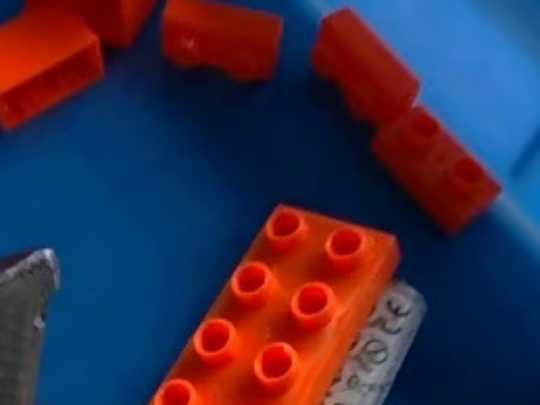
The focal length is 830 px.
What is the depth value of the blue bin at (530, 86)?
Answer:
18.1 cm from the camera.
